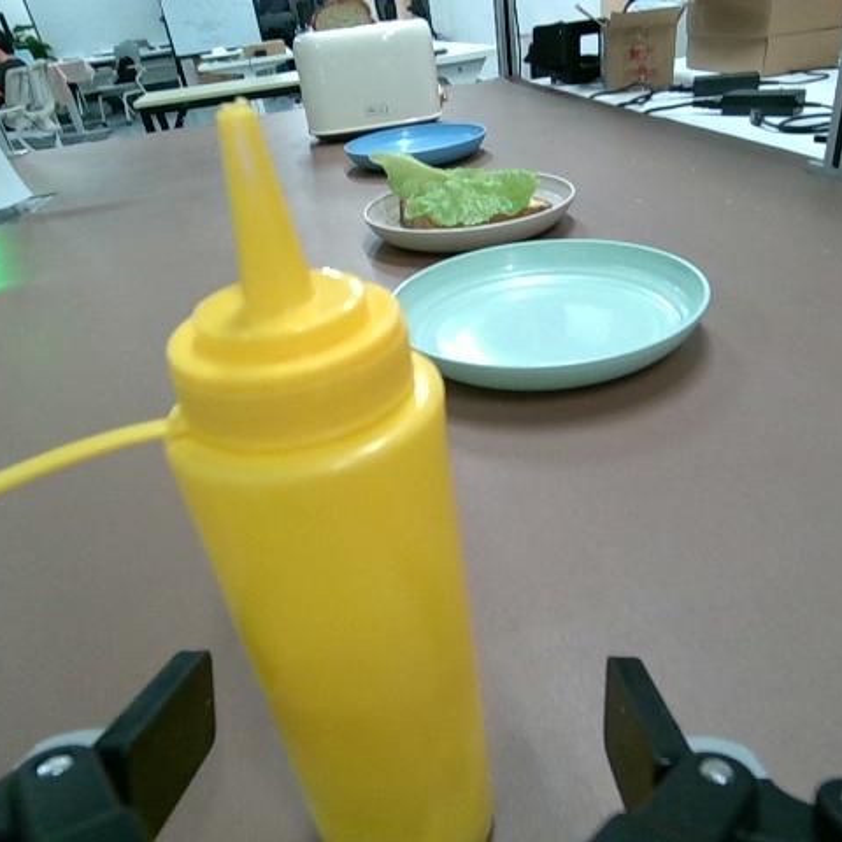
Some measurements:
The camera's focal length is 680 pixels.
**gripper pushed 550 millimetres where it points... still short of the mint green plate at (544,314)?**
no

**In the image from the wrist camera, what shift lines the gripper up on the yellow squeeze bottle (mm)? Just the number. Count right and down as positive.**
-11, -65

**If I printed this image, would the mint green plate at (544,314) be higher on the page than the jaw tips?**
yes

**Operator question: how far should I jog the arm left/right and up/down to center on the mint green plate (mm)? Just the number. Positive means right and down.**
+68, -98

